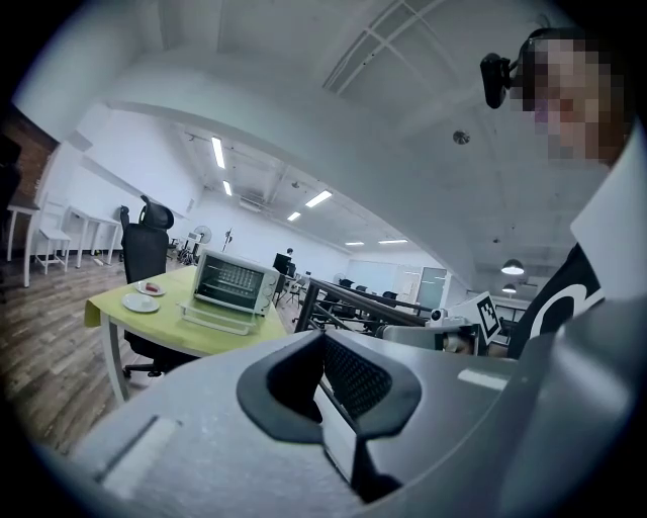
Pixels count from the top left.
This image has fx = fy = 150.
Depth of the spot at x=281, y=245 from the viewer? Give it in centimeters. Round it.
About 553 centimeters.
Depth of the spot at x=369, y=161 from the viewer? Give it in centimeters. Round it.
About 160 centimeters.
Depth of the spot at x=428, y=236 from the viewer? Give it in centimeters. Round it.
About 249 centimeters.
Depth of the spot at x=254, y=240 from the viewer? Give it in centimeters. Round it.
About 528 centimeters.
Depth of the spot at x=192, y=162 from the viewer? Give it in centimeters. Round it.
About 329 centimeters.
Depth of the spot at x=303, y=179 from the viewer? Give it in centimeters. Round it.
About 411 centimeters.
